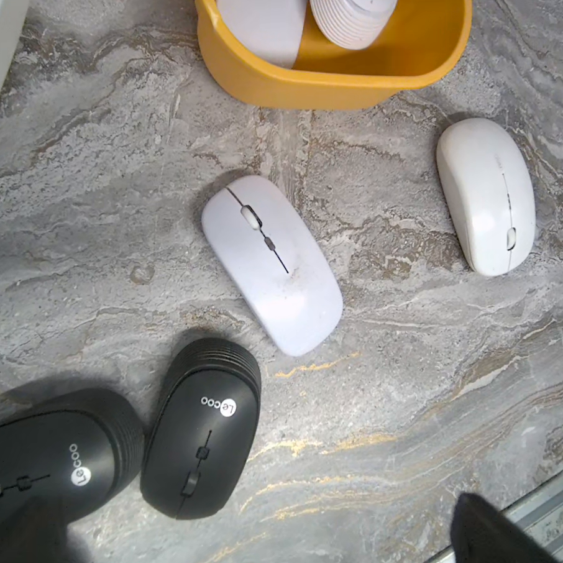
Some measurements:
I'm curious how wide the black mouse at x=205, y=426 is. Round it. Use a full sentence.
A grasp on the black mouse at x=205, y=426 requires a jaw opening of about 5 centimeters.
